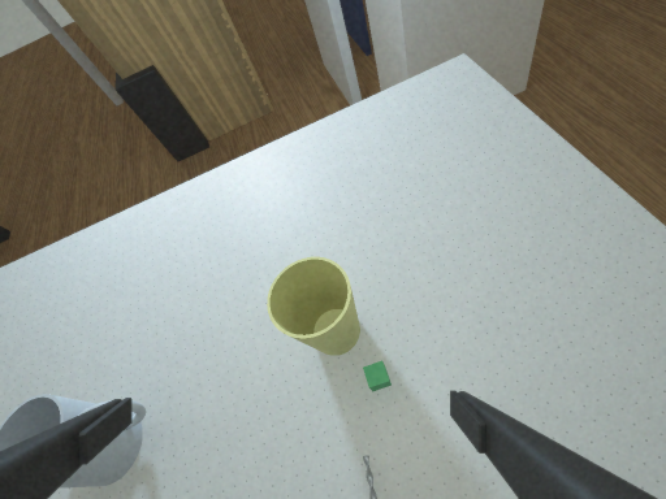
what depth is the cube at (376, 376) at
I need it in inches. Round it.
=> 14 in
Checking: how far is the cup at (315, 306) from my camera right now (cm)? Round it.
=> 42 cm
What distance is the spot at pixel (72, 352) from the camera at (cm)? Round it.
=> 51 cm
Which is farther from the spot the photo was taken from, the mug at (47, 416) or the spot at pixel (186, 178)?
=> The spot at pixel (186, 178)
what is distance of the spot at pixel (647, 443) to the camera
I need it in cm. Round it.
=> 30 cm
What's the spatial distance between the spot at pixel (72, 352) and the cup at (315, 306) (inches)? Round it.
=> 14 in
